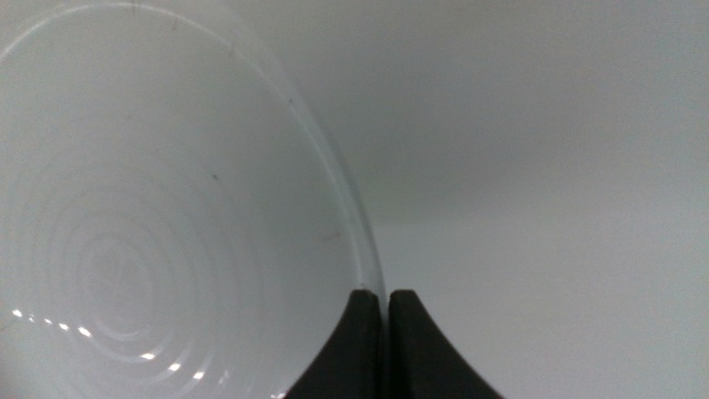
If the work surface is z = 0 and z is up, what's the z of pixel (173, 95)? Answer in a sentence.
Its height is 147mm.
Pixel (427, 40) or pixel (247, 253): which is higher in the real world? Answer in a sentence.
It's pixel (247, 253).
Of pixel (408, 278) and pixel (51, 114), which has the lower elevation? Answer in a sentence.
It's pixel (408, 278).
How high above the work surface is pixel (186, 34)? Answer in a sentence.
It's 151mm up.
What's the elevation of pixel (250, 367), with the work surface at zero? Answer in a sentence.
Its height is 125mm.
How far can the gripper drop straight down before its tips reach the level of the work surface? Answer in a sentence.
The tips are 133mm up.
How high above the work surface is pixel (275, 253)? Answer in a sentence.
It's 131mm up.
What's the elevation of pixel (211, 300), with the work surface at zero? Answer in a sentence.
Its height is 131mm.
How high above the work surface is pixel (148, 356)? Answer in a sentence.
Its height is 129mm.
